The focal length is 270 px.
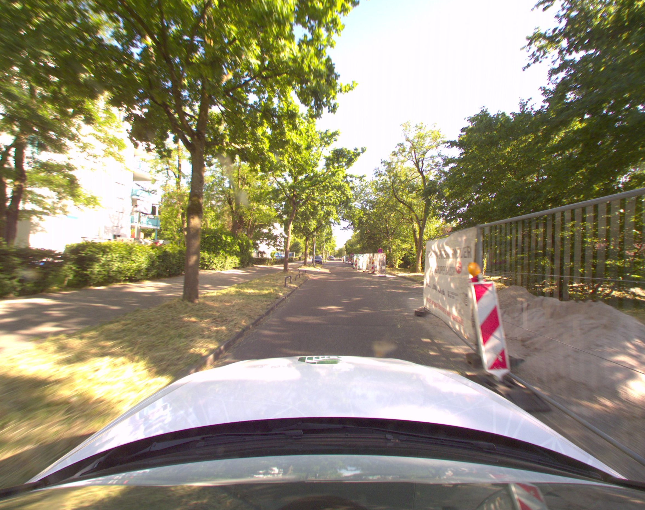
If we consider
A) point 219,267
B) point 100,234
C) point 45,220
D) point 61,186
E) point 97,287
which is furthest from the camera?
point 100,234

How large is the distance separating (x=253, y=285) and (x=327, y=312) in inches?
210

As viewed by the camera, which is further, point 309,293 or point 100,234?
point 100,234

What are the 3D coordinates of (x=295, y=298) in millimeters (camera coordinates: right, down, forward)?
(-1021, 1587, 9911)

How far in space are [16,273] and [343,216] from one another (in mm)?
32108

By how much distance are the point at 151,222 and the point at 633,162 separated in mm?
34892

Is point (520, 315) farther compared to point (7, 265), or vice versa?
point (7, 265)

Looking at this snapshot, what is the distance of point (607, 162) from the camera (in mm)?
7803

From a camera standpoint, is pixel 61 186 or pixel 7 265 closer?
pixel 7 265

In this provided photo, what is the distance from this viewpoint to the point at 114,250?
371 inches

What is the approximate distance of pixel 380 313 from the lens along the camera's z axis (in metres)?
7.13

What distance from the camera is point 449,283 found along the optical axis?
51.1 ft

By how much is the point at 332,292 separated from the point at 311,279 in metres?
6.25

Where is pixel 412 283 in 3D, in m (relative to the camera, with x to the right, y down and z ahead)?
(5.42, 1.73, 16.22)

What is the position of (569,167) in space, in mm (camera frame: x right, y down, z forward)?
(6981, -2442, 7717)

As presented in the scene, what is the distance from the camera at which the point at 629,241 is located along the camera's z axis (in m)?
9.28

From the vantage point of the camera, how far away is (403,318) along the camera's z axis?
6.77 meters

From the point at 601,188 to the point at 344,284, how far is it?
1044cm

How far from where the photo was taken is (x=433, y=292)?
243 inches

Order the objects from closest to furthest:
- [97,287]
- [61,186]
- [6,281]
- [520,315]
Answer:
[520,315]
[6,281]
[97,287]
[61,186]

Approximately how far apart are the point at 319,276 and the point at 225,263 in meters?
7.16

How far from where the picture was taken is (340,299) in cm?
960

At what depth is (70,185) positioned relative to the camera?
10.5 meters
